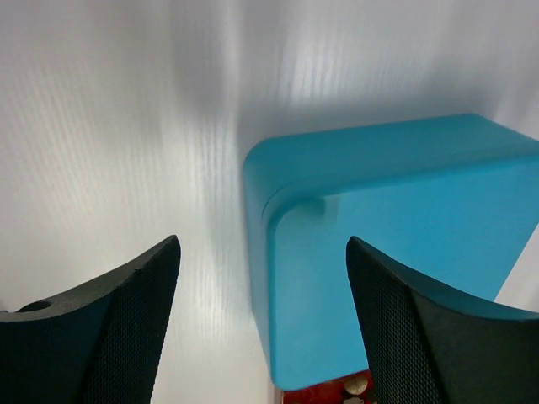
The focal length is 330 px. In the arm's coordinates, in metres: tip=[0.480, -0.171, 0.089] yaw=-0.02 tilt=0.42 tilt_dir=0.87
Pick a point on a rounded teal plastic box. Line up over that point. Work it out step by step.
Rounded teal plastic box: at (436, 191)
Spot straight below the gripper: (232, 175)
Gap right in the image ≈ 0.095 m
Gap up in the image ≈ 0.010 m (measured in the arm's xy plane; from this camera angle, the point appears below the landing spot)
Image right, in the arm's axes = (cos(yaw), sin(yaw)) = (cos(-0.02), sin(-0.02)) = (1.000, -0.020)
Image up, in the arm's axes = (-sin(yaw), cos(yaw)) = (0.020, 1.000)
Move = gap right * image right + gap up * image up = 0.095 * (1.000, -0.020) + 0.010 * (0.020, 1.000) = (0.095, 0.008) m
Goal = tip + move = (0.480, -0.171) + (0.095, 0.008) = (0.575, -0.163) m
Distance to move = sqrt(0.095^2 + 0.008^2) = 0.095 m
Lined up to begin with (within 0.02 m)? 0.095 >= 0.02, so no
